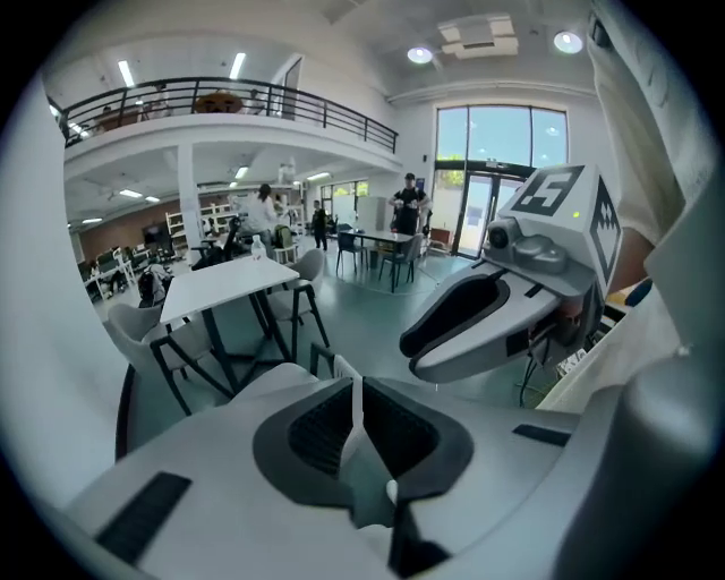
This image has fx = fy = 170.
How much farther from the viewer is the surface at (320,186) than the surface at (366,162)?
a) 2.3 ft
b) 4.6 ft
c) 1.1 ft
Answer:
b
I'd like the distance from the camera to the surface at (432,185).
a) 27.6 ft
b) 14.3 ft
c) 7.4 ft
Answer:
b
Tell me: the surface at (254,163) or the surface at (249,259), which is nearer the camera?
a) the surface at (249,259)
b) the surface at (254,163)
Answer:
a
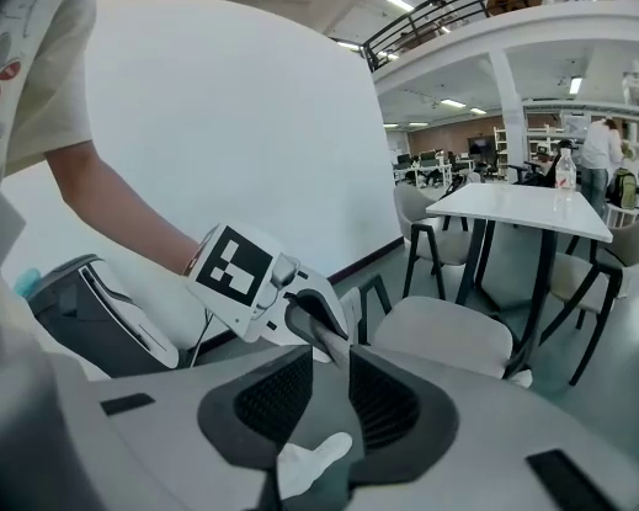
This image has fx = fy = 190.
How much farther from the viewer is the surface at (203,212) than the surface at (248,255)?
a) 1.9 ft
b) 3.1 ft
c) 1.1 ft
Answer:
b
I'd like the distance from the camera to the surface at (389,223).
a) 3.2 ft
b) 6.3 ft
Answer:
b
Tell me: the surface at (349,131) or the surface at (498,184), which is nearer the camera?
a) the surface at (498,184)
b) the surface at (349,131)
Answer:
a
